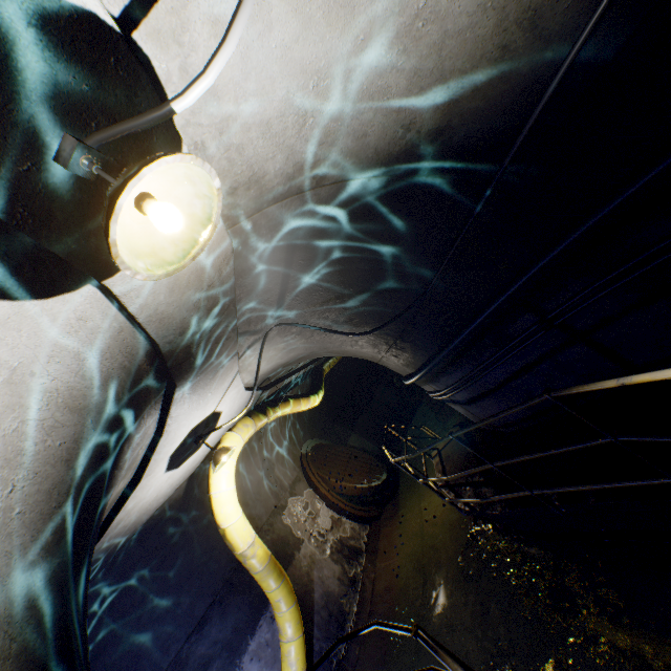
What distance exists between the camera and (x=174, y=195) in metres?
1.30

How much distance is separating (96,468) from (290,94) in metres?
2.70

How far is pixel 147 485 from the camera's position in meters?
4.15

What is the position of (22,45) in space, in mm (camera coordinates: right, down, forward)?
(-926, -858, 993)

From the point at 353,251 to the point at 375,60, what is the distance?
180 centimetres

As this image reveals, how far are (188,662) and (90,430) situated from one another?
5.94m

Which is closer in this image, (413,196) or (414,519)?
(413,196)

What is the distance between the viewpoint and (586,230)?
2.57m

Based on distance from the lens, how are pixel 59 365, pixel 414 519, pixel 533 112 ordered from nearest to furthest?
pixel 59 365, pixel 533 112, pixel 414 519

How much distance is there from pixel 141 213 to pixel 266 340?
3396 mm

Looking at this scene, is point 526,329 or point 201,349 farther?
point 526,329

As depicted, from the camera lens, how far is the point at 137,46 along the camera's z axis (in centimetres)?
134

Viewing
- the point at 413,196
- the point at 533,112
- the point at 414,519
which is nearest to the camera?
the point at 533,112

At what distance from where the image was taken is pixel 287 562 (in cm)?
697

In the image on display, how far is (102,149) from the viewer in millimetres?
1356

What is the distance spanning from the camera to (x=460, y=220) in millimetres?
3117

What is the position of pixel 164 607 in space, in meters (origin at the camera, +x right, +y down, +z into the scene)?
(-2.86, 4.53, 5.59)

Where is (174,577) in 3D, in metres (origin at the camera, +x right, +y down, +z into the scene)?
(-2.76, 4.14, 5.75)

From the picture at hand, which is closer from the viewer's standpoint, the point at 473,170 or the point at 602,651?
the point at 473,170

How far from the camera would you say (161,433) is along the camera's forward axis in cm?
362

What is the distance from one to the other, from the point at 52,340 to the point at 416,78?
248 cm

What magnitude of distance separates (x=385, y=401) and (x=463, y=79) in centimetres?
1525

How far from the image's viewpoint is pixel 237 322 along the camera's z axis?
378cm
